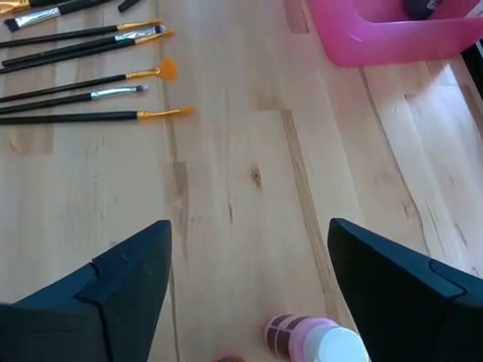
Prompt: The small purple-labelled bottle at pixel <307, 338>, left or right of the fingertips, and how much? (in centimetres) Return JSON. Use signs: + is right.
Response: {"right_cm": 3.4}

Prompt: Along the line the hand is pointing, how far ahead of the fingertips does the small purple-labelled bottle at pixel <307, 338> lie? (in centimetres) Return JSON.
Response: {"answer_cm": 4.1}

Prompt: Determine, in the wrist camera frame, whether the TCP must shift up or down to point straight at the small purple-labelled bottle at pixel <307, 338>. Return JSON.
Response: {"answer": "down"}

